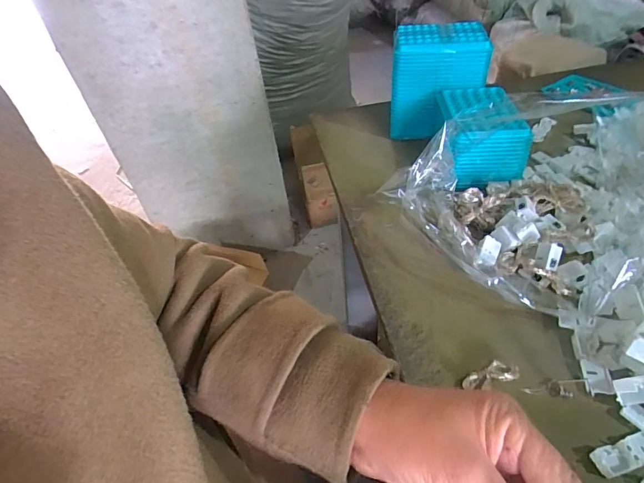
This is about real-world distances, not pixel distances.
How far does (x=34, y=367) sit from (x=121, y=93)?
0.950m

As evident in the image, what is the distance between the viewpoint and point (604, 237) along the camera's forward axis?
40.3cm

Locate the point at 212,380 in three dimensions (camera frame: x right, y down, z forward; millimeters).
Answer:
(-68, 87, 243)

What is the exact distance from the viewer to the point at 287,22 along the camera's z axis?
1.199 m

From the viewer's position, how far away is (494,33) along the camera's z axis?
1.654 metres

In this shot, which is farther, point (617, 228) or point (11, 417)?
point (617, 228)

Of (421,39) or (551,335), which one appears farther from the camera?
(421,39)

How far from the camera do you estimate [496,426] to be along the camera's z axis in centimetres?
19.5

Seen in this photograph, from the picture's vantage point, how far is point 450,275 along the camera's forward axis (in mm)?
414

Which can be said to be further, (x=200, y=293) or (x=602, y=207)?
(x=602, y=207)

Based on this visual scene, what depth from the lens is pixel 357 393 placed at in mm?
207

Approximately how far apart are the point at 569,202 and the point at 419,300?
0.669 feet

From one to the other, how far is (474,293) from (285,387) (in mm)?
246

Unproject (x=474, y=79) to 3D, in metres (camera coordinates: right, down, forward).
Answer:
(0.203, -0.216, 0.517)

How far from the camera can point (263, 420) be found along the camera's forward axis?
22.9 cm

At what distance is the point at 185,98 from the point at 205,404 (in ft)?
2.947

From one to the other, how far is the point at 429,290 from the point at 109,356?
1.030 ft

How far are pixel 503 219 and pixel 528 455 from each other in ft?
0.901

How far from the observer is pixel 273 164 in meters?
1.171

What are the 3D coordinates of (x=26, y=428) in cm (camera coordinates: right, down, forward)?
(-11.3, 7.2, 14.9)

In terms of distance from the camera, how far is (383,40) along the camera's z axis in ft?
8.389

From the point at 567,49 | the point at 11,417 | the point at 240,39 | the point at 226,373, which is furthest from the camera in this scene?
the point at 567,49

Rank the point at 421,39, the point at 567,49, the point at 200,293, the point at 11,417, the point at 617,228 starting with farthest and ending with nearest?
1. the point at 567,49
2. the point at 421,39
3. the point at 617,228
4. the point at 200,293
5. the point at 11,417
